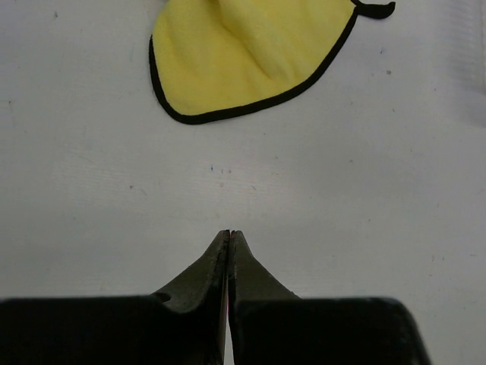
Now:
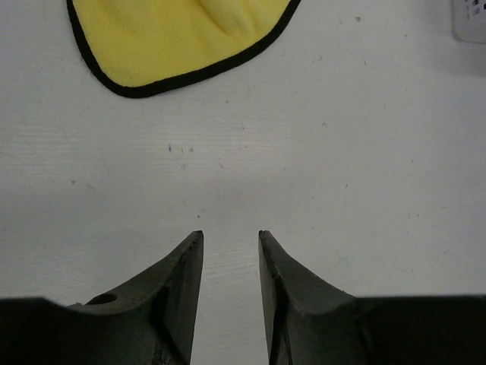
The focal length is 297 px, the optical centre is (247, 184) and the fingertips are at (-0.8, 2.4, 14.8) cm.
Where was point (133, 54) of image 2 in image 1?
[192, 90]
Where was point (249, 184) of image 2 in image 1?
[277, 207]
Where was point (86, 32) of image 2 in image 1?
[159, 71]
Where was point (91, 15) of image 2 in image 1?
[165, 59]
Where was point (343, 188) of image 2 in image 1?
[366, 222]
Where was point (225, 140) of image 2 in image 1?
[260, 166]
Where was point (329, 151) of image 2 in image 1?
[355, 187]
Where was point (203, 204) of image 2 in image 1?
[234, 220]
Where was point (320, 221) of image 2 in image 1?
[341, 251]
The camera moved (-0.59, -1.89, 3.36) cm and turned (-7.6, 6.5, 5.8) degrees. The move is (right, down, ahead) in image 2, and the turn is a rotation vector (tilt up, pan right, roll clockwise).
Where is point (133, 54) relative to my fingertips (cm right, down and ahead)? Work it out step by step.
Match in image 1: (192, 90)
Lens distortion: small
Corrected for the turn = (192, 90) rotated by (7.6, -6.5, -5.8) degrees = (140, 49)
Parallax in x = 140 - 133 = 7 px, too small to triangulate
Depth by eye ≈ 23.2 cm
Right of the camera ≈ -9.0 cm
Down from the camera ≈ -10.3 cm
Offset = (right, down, depth) - fingertips = (-9.0, -10.3, 23.2) - (-0.8, 2.4, 14.8) = (-8.2, -12.7, 8.4) cm
Between the fingers? no
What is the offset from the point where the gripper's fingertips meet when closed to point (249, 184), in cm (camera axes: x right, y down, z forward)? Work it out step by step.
Match in image 1: (277, 207)
Lens distortion: small
Corrected for the turn = (277, 207) rotated by (7.6, -6.5, -5.8) degrees = (243, 166)
Parallax in y = 166 - 184 = -18 px
Pixels from centre = 166 - 184 = -18 px
Depth = (focal length · move down - pixels from centre · move ahead) / parallax = (297 · (-1.89) - (-18) · 3.36) / (-18) = (-561.33 - (-60.48)) / (-18) = -500.85 / (-18) = 27.8 cm
Right of the camera = (x - centre x) · depth / focal length = (249 - 247) · 27.8 / 297 = 0.2 cm
Down from the camera = (y - centre y) · depth / focal length = (184 - 184) · 27.8 / 297 = 0.0 cm
Offset = (right, down, depth) - fingertips = (0.2, 0.0, 27.8) - (-0.8, 2.4, 14.8) = (1.0, -2.4, 13.0) cm
Between the fingers? no
